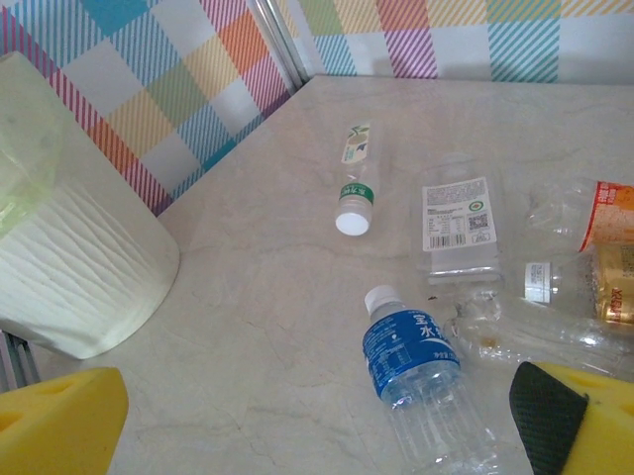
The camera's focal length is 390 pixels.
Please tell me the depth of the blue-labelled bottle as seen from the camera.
286 mm.
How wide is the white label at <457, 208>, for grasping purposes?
58 mm.
